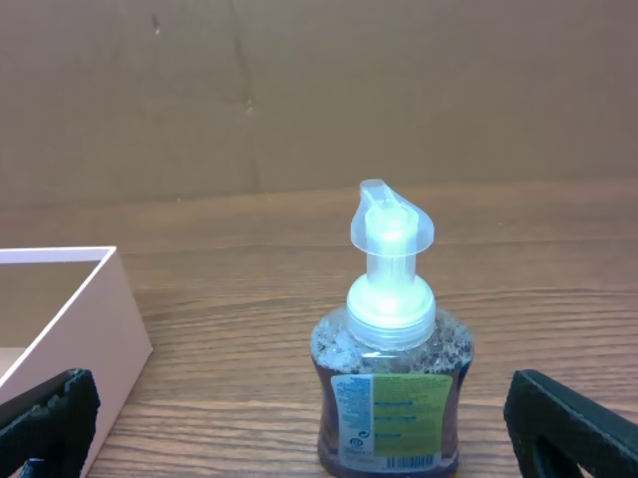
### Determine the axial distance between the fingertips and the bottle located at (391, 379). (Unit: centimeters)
roughly 8.2 centimeters

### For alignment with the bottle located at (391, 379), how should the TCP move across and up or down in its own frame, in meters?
right by 0.044 meters; down by 0.071 meters

